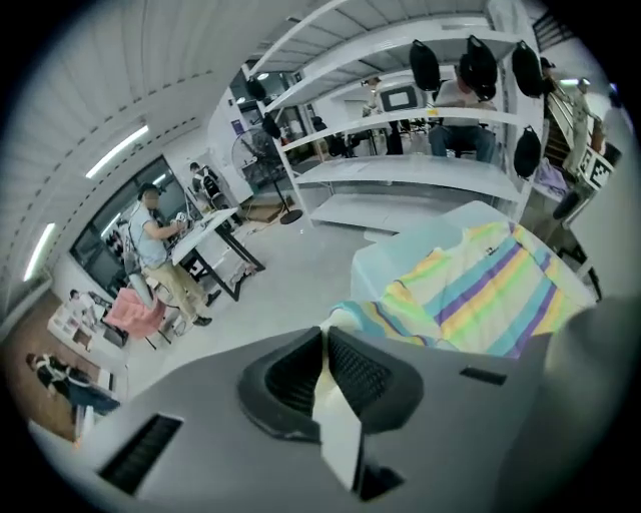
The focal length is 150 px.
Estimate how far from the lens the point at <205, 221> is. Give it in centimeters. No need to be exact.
127 cm

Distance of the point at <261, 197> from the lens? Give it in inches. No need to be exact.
134 in

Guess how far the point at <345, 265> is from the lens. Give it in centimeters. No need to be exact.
135 cm

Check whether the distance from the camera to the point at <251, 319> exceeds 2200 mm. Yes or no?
no

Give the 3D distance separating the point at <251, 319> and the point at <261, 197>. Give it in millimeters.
3052 mm

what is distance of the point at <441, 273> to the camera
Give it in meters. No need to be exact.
0.31 m

